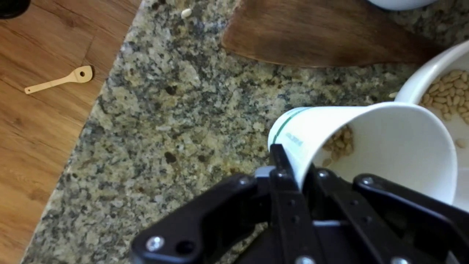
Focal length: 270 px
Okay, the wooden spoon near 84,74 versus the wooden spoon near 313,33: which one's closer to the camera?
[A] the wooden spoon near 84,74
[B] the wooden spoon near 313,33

[B]

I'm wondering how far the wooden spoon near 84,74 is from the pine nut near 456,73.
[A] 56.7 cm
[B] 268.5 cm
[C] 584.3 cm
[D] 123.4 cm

[D]

